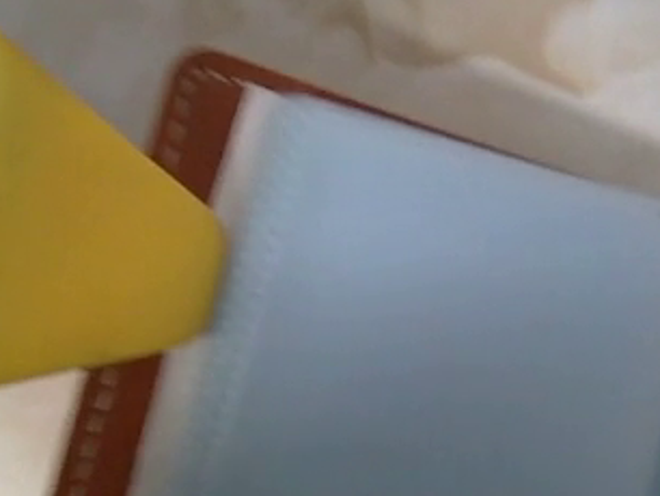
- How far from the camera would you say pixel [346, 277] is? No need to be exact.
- Its depth is about 11 cm.
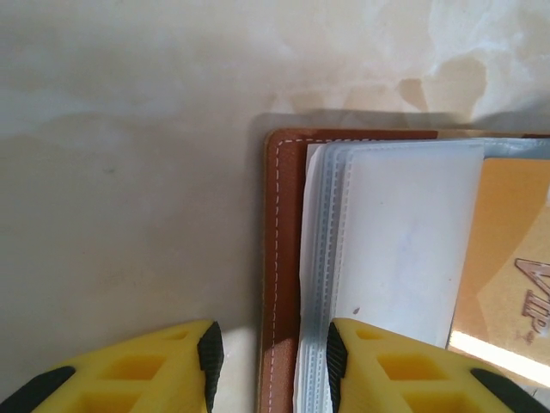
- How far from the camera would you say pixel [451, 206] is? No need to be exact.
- Its depth is about 11 cm.
